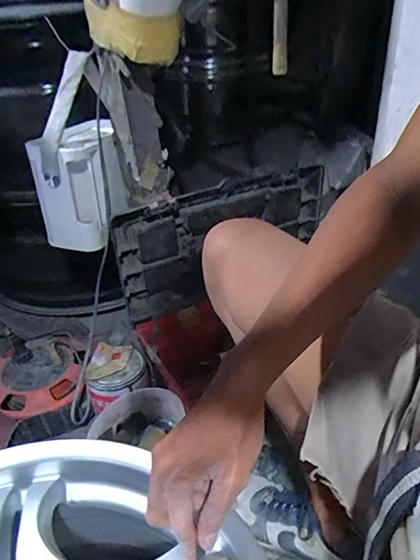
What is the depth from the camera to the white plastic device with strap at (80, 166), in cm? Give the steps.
Opposite edges: (64, 64), (107, 242)
Real span across the line of sight: about 27.2 cm
Apparent span = sqrt((107 - 64)^2 + (242 - 64)^2) = 183 px
Focal length: about 450 px
Distance = focal length * real span / apparent span = 450 * 27.2 / 183 = 66.9 cm
